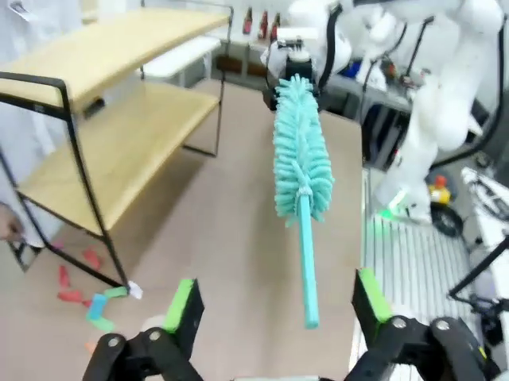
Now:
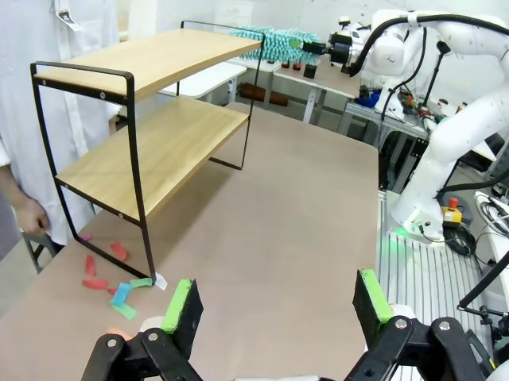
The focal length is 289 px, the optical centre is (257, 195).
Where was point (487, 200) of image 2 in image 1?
[475, 178]
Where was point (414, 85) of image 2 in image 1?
[397, 55]
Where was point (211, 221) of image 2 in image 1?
[185, 218]
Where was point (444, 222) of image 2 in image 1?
[431, 203]
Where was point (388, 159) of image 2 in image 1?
[370, 131]
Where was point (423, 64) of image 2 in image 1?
[406, 34]
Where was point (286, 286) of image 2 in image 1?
[267, 287]
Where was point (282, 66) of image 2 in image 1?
[259, 36]
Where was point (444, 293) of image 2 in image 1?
[432, 279]
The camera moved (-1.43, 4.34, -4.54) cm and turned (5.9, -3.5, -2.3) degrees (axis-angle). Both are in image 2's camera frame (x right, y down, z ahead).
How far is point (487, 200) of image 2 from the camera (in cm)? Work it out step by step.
Match in image 1: (475, 178)
Lens distortion: too large to triangulate
Depth by eye ≈ 92.5 cm
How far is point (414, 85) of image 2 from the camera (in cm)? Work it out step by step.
Match in image 1: (397, 55)
Lens distortion: too large to triangulate
Depth by eye ≈ 261.4 cm
